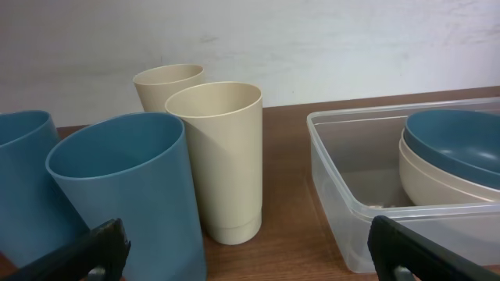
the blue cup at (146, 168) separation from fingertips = 9.7 cm.
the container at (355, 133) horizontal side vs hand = Right.
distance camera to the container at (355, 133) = 36.0 cm.
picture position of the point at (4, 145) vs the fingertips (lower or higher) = Higher.
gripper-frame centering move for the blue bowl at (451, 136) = Right: 27.8 cm, down: 7.6 cm.
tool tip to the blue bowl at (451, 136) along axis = 24.5 cm.
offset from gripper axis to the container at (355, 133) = Right: 14.7 cm, down: 7.7 cm.
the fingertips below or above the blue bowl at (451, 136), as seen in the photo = Below.
